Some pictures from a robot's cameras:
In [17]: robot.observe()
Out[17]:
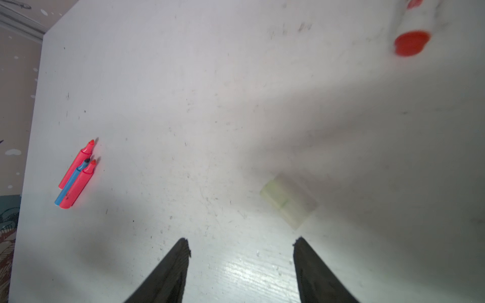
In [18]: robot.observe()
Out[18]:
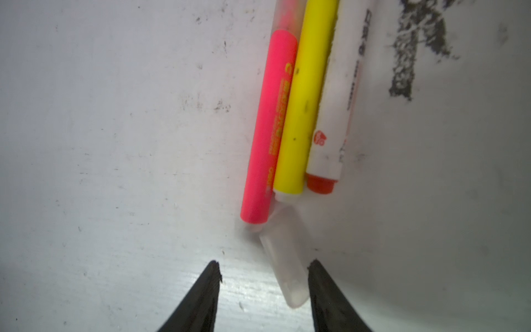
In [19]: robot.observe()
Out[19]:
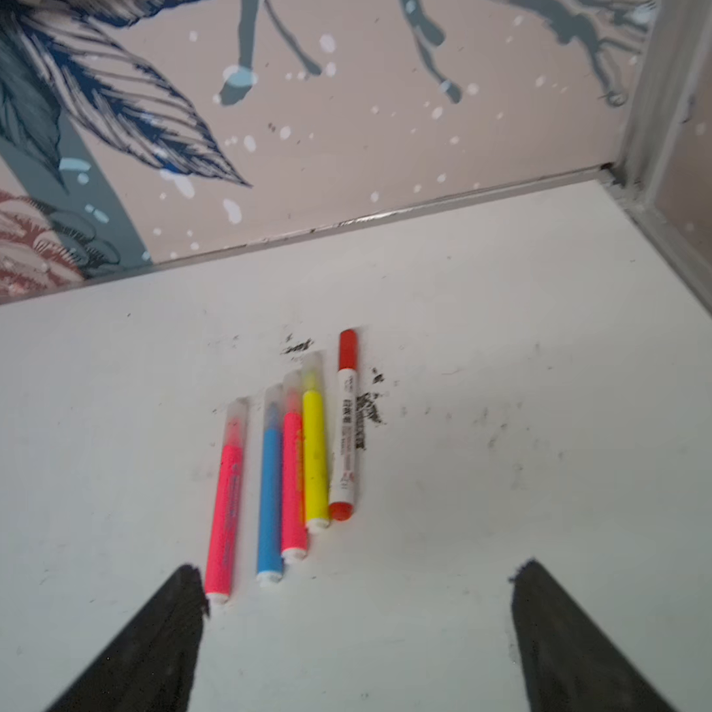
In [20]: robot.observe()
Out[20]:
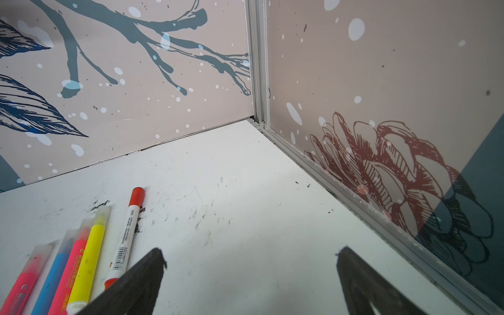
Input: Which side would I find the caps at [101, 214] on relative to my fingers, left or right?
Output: left
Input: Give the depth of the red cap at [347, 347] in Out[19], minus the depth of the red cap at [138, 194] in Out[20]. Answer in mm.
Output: 81 millimetres
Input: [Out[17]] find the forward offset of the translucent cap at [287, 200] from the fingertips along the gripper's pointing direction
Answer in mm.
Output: 42 millimetres
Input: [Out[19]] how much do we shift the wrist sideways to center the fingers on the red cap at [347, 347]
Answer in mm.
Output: 8 millimetres to the left
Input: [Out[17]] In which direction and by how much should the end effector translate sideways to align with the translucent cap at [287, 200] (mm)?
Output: 38 millimetres to the right
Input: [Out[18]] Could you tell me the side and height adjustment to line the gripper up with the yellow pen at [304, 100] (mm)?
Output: 21 millimetres to the right / 72 millimetres up
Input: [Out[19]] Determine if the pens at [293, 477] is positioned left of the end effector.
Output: yes
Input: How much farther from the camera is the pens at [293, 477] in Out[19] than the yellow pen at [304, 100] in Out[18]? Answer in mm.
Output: 214 millimetres
